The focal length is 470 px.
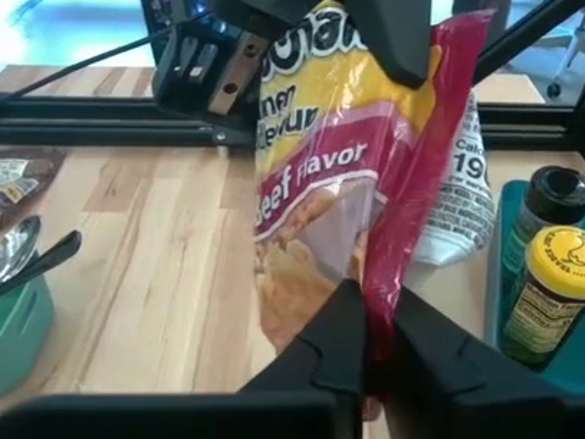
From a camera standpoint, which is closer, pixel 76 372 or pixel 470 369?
pixel 470 369

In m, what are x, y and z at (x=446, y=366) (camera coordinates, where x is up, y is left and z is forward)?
(-0.021, -0.022, 0.063)

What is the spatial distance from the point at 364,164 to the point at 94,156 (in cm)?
49.2

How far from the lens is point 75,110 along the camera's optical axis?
578mm

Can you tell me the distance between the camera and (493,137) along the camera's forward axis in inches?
20.47

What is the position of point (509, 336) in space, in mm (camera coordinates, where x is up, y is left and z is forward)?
(-81, -150, 310)

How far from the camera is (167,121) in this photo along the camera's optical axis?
1.824ft

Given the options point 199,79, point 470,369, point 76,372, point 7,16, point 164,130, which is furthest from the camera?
point 7,16

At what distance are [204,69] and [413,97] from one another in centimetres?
11.4

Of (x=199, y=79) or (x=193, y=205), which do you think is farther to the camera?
(x=193, y=205)

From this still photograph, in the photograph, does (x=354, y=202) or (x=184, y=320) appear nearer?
(x=354, y=202)

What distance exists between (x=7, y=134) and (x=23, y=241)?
276 mm

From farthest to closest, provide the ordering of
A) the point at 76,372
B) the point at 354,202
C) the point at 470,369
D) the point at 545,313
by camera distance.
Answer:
the point at 76,372, the point at 545,313, the point at 354,202, the point at 470,369

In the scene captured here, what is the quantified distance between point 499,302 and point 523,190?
0.375 feet

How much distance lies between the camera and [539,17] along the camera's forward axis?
0.42 meters

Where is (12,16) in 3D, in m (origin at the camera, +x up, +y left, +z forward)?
(1.224, 1.684, 2.929)

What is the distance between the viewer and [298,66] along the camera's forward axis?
0.13m

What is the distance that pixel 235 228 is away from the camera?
446 mm

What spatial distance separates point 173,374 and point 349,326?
296 millimetres

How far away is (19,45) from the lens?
2649 mm

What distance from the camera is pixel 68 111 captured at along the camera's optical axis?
1.899 ft

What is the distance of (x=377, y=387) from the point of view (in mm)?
92

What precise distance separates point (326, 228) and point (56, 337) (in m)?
0.33
